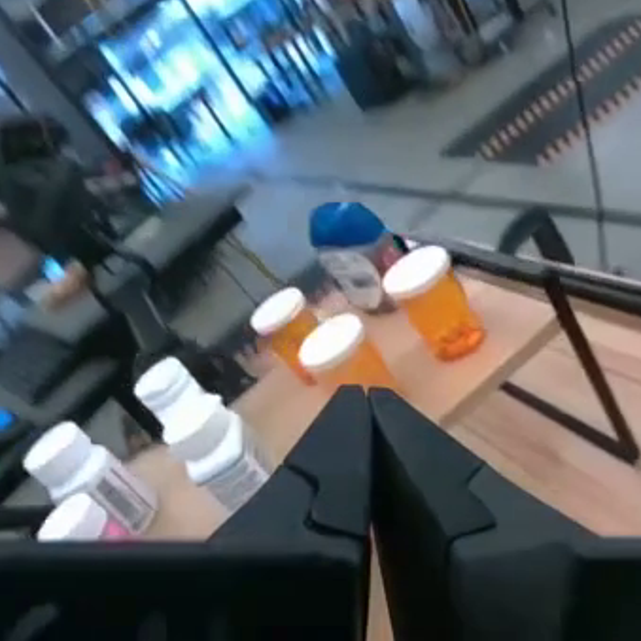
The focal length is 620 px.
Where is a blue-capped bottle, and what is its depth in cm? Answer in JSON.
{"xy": [352, 241], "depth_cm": 47.0}
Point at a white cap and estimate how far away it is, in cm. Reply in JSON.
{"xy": [413, 275], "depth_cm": 39.4}
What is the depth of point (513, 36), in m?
4.745
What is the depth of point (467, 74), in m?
4.655
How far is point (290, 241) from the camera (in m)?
3.761
